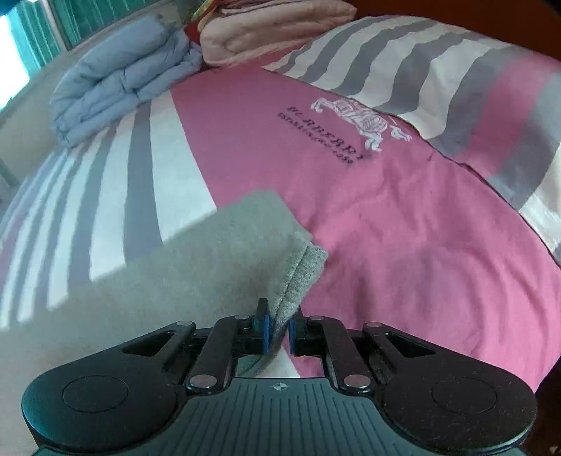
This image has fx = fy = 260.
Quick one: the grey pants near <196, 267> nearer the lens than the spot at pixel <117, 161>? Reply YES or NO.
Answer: YES
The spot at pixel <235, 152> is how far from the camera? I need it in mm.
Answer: The depth is 293 mm.
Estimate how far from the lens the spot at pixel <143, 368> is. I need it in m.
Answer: The camera is 0.056 m from the spot at pixel <143, 368>.
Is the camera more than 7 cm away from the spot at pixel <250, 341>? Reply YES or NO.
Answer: YES
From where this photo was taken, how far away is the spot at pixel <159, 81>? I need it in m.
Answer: It's about 0.601 m away.
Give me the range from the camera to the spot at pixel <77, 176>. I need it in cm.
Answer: Approximately 41.4 cm.
